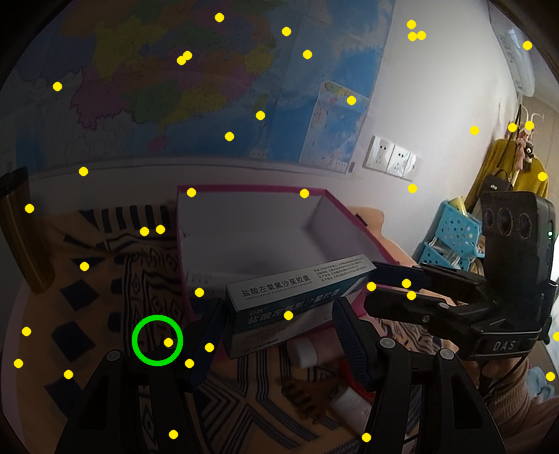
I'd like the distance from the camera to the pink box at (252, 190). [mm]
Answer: Its depth is about 361 mm.
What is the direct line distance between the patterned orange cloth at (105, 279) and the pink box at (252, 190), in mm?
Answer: Straight line: 290 mm.
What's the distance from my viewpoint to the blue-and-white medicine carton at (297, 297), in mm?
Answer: Approximately 114 mm.
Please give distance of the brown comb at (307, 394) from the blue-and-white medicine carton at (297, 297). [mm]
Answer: Around 169 mm, point to point.
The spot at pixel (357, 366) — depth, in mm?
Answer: Maybe 72 mm.
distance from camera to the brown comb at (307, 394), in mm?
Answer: 202 mm or so.
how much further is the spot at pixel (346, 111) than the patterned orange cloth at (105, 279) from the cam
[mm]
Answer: Around 114 mm, I think.
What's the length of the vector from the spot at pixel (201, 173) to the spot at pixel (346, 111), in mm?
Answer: ~311 mm
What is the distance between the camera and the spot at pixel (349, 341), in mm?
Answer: It's roughly 86 mm from the lens.
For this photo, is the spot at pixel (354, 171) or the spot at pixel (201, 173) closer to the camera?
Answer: Looks like the spot at pixel (201, 173).
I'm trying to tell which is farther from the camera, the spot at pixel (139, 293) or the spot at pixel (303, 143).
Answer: The spot at pixel (303, 143) is farther.
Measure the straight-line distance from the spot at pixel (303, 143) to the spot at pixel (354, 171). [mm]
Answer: That's roughly 162 mm.
